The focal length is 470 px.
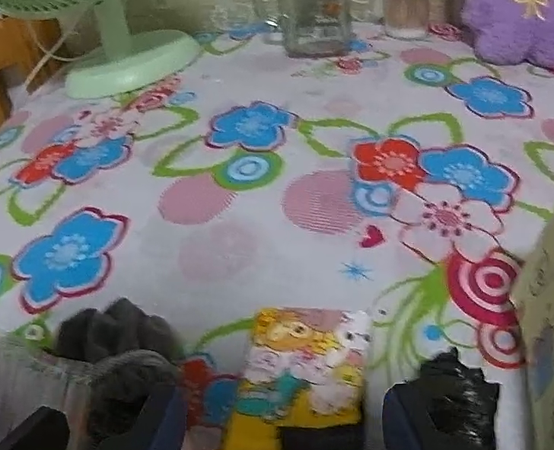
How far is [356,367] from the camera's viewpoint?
0.573 feet

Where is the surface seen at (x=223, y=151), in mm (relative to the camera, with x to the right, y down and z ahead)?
(-41, -57, 359)

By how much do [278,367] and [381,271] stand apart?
3.64 inches

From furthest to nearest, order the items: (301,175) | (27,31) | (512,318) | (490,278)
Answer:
1. (27,31)
2. (301,175)
3. (490,278)
4. (512,318)

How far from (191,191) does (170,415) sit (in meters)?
0.233

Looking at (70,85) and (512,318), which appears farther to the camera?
(70,85)

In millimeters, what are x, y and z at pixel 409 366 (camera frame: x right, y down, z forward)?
(61, 64, 201)

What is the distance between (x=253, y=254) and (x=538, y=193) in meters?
0.196

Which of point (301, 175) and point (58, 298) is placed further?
point (301, 175)

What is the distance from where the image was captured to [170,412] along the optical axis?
103 mm

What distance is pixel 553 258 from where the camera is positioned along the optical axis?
0.160 m

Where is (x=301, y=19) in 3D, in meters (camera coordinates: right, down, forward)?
(0.025, -0.220, 0.466)

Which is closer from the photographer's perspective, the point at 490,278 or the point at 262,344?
the point at 262,344

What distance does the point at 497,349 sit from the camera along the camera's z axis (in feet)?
0.657

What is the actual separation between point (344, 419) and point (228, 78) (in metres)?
0.395

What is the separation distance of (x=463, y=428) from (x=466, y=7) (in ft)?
1.583

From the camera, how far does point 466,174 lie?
0.306 metres

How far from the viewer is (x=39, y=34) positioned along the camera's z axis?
58.6cm

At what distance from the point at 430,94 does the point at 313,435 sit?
0.342m

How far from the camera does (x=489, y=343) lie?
8.03 inches

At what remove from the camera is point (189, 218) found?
30.2 centimetres

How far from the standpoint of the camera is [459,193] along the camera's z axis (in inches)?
11.45

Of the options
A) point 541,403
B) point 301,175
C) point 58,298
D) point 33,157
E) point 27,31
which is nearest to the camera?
point 541,403
